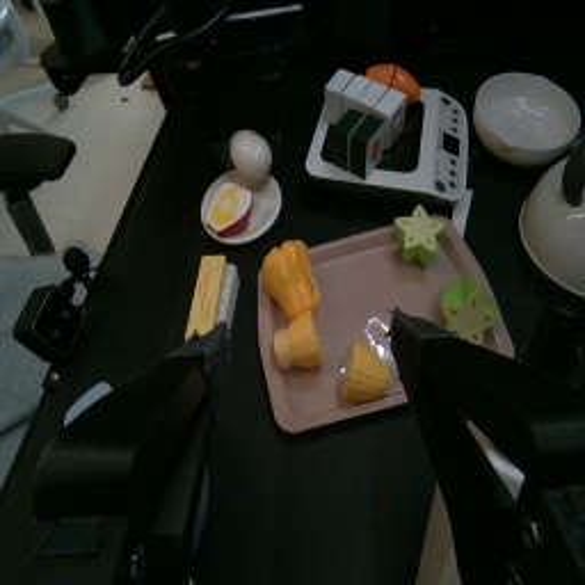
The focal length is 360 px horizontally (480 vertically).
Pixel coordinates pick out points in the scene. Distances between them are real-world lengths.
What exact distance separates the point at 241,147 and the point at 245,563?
335 mm

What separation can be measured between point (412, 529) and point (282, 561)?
0.11 meters

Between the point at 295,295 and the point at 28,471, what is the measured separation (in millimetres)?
298

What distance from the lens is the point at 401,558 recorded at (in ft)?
0.93

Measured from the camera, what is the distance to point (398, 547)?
11.28 inches

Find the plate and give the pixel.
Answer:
[257,229]

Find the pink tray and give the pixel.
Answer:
[414,309]

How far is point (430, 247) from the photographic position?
39.7cm

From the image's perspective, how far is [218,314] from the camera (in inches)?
15.39

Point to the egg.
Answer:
(247, 156)

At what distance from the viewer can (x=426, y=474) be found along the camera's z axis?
31.1 cm

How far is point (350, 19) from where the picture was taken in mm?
576

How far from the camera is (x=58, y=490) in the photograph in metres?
0.05

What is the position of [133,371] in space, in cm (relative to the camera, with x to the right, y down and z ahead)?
(-17.7, 6.7, 39.3)

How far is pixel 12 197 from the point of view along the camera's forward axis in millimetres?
632

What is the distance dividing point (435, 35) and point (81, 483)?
721mm

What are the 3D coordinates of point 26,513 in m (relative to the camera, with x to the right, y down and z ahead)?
(-0.252, 0.157, 0.334)
